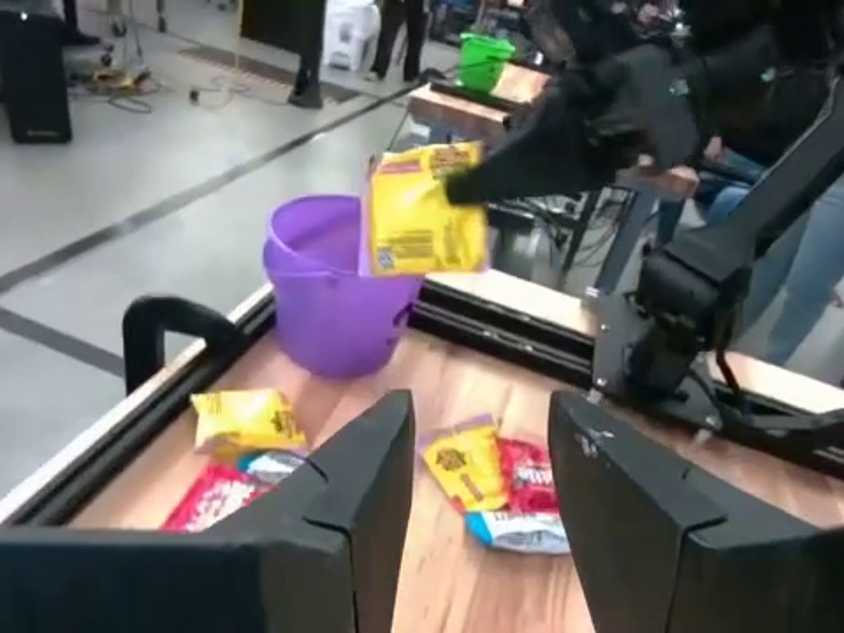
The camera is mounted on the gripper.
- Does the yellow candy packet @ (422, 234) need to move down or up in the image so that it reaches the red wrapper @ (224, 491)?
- down
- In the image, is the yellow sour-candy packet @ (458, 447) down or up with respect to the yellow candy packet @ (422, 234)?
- down
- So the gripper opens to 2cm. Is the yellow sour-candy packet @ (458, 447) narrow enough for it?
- no
